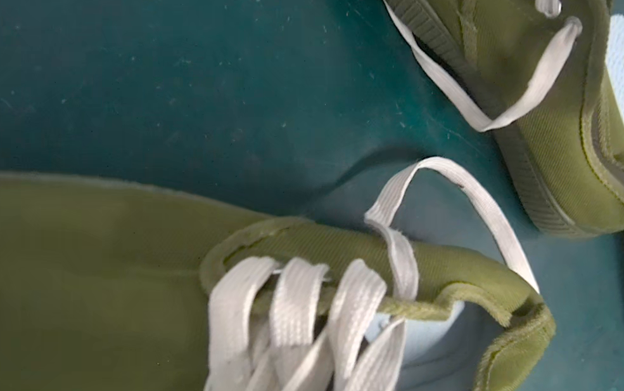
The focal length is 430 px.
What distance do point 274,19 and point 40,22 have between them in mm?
88

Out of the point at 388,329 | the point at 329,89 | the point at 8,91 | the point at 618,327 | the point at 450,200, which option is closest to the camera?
the point at 388,329

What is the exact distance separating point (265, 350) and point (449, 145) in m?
0.175

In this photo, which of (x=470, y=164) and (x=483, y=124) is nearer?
(x=483, y=124)

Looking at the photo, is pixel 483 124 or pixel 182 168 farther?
pixel 483 124

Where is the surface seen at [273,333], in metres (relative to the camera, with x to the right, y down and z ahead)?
(-0.008, 0.029, 0.096)

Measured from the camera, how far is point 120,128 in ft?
0.596

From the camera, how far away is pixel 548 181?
211mm

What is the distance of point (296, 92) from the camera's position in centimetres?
20.6

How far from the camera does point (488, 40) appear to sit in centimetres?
18.8

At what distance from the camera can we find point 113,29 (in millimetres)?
183

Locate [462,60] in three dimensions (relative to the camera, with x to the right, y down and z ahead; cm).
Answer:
(7.6, -6.3, 20.5)

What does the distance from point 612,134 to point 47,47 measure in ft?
0.884

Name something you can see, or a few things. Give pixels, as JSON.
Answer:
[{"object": "white laces", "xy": [278, 371]}]

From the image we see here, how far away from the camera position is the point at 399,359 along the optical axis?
8.9 centimetres

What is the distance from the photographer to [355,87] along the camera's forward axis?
8.56 inches

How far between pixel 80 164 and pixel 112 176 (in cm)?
1.1

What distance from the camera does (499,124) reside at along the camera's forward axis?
0.655 ft
